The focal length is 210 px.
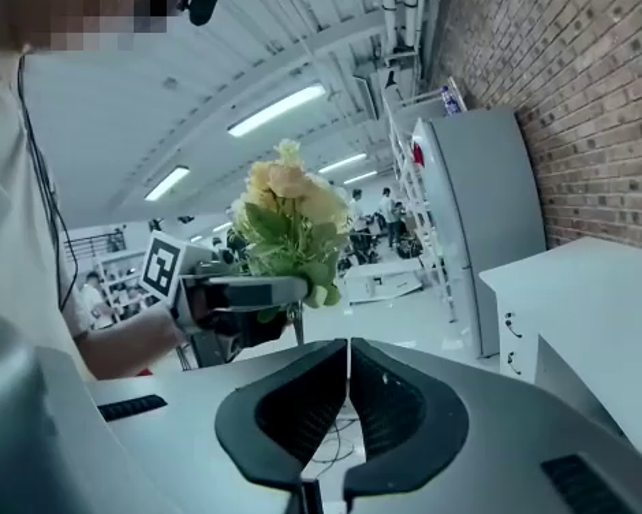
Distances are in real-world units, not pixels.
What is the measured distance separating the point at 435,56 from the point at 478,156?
148.0 cm

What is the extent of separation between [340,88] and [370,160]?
1.531m

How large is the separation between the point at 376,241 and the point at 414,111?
265.5 centimetres

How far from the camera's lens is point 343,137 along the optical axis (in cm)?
349.5

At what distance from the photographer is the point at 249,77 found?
1606mm

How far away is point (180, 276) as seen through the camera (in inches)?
7.13

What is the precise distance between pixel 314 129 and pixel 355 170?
1079mm

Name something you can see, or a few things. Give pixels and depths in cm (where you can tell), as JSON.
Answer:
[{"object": "bouquet", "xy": [291, 222], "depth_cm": 18.8}, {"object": "table", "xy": [626, 302]}]

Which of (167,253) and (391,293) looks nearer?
(167,253)

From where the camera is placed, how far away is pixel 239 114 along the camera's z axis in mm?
2195

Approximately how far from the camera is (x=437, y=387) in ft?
0.201

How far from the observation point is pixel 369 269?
9.043ft

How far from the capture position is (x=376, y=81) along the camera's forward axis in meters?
1.856

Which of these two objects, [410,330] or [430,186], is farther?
[410,330]

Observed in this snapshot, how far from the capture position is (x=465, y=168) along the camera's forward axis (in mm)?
829

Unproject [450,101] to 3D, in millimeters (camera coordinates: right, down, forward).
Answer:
(691, -854, 819)

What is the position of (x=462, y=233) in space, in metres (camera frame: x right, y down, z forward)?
(0.725, -0.116, 0.911)

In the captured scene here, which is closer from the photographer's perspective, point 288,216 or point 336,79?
point 288,216
